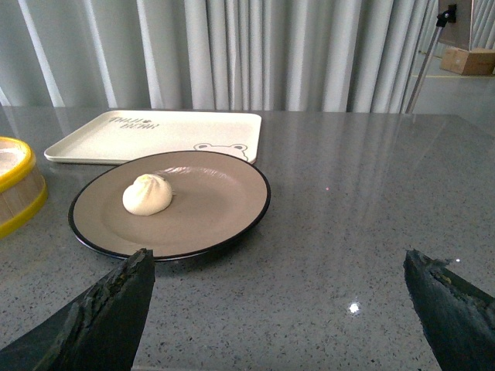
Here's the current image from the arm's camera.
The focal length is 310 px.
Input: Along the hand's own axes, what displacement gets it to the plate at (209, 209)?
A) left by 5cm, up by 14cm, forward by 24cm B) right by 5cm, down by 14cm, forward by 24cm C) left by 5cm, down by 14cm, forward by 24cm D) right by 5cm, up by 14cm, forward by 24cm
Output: C)
